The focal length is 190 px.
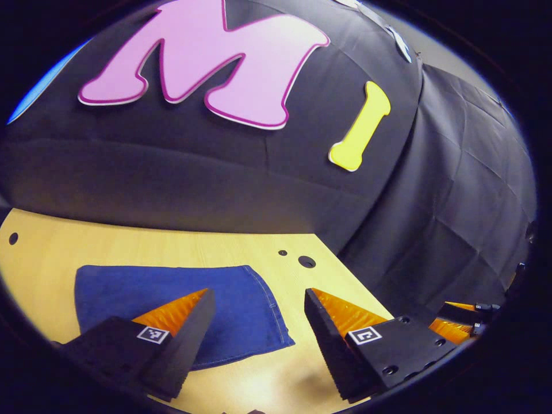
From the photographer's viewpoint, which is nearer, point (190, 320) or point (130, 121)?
point (190, 320)

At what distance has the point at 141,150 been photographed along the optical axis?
22.7 cm

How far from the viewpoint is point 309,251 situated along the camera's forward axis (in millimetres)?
553

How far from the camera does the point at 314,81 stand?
0.262 m

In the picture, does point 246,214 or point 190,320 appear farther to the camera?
point 246,214

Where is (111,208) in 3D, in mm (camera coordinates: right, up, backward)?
(-354, -1, -281)

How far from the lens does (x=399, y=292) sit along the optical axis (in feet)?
1.779

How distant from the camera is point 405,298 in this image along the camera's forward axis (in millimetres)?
522

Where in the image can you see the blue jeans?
(124, 291)

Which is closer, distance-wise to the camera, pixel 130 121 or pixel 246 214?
pixel 130 121

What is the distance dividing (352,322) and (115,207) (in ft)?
1.460

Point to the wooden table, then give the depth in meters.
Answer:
(123, 247), 0.322 meters

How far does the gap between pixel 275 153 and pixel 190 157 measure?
0.154 m

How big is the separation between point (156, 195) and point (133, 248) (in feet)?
0.591

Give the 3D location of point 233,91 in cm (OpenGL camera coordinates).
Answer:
(-6.1, 20.1, -22.3)

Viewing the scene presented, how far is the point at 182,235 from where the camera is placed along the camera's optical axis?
43.3 centimetres

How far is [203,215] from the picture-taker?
0.389 metres

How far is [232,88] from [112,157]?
0.237 m

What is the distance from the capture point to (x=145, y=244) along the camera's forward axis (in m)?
0.363
